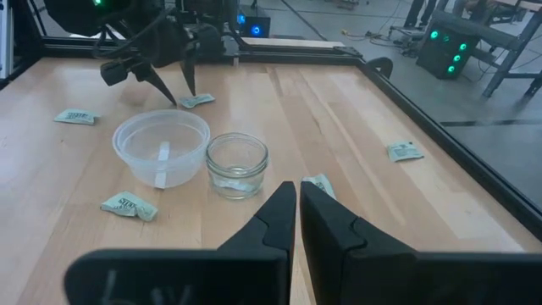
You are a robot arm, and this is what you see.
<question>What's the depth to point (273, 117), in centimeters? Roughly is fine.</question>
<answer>47 centimeters</answer>
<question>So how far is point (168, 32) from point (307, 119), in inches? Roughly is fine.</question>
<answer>10 inches</answer>
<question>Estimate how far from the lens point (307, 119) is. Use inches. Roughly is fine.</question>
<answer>19 inches</answer>
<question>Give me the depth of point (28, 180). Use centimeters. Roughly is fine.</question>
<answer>31 centimeters</answer>
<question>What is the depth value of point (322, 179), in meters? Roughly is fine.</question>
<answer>0.36 meters</answer>
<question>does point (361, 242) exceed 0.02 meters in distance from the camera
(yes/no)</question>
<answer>Yes</answer>
